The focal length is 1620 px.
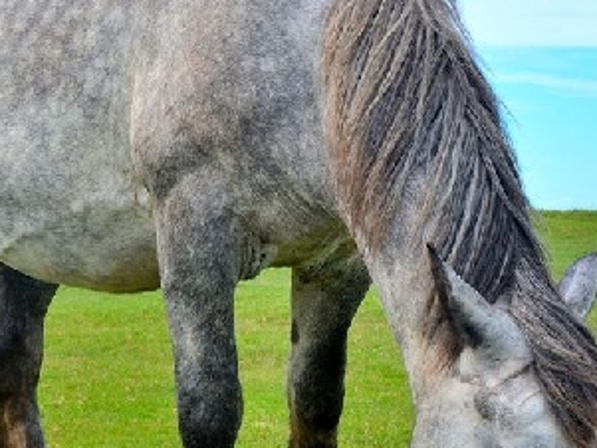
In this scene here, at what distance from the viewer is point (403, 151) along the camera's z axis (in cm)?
559

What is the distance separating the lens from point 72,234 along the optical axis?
709 cm

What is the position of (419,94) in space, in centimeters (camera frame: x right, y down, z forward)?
(41, -45, 566)

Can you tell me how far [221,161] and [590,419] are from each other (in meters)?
1.88

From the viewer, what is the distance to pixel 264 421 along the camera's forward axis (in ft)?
42.2

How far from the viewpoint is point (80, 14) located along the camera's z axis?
23.0ft

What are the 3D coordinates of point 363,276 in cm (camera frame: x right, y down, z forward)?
(28, 23, 708)

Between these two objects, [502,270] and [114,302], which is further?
[114,302]

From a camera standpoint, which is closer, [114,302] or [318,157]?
[318,157]

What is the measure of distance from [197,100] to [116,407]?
7.42 metres

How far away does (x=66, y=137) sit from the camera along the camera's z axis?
22.8ft

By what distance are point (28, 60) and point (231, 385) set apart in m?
1.86

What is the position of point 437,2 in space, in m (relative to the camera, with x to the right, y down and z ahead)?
(0.51, -0.81, 6.02)

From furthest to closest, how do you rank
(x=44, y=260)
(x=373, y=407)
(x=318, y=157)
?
(x=373, y=407)
(x=44, y=260)
(x=318, y=157)

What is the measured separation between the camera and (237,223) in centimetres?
625

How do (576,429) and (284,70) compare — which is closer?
(576,429)

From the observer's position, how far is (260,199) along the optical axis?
6199mm

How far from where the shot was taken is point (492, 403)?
197 inches

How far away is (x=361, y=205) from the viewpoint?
569cm

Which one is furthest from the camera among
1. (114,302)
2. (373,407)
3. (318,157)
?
(114,302)

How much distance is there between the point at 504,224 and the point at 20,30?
2.86 metres

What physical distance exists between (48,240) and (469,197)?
8.05 feet

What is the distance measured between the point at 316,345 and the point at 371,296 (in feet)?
45.2
